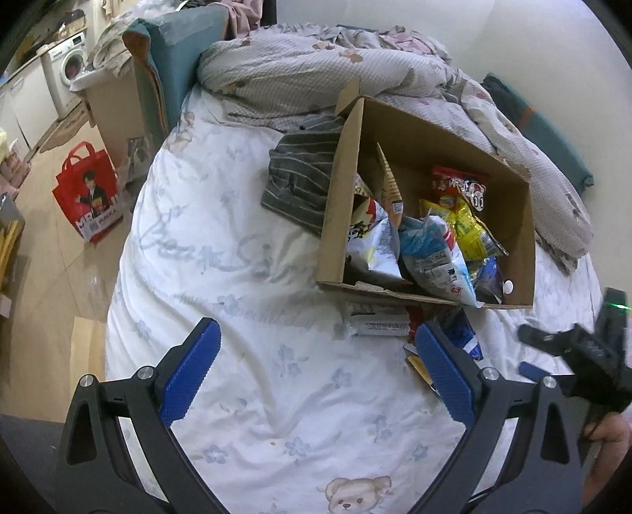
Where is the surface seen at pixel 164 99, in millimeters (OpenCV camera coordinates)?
(-283, -286, 317)

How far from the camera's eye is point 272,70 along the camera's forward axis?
13.44 inches

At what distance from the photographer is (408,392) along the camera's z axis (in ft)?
0.736

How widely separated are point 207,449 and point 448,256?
0.940ft

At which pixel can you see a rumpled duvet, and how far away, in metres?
[356,67], 0.338 metres

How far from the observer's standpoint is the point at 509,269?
0.275 m

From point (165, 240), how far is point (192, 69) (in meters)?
0.423

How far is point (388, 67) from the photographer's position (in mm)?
352

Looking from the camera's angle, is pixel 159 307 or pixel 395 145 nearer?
pixel 159 307

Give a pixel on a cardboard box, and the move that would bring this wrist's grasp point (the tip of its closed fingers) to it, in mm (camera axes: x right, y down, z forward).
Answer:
(525,253), offset (291, -35, 117)

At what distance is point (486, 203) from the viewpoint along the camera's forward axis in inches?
13.12

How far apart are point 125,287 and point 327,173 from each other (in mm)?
280

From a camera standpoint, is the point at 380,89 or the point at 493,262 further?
the point at 380,89

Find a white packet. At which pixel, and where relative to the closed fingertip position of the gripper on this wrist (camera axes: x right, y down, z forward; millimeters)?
[375,322], offset (61, 38, 115)

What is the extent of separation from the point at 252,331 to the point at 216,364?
0.162ft

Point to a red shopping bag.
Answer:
[89,193]

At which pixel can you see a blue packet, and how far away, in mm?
(463, 336), 221 mm

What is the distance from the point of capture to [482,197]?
0.264 m

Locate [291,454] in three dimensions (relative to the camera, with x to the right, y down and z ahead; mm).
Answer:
(-24, 187, 168)

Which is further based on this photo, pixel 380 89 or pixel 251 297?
pixel 380 89

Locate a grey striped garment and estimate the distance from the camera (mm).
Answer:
(304, 178), 283 mm

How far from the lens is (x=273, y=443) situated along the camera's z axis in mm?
173

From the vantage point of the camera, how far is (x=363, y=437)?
0.626 ft
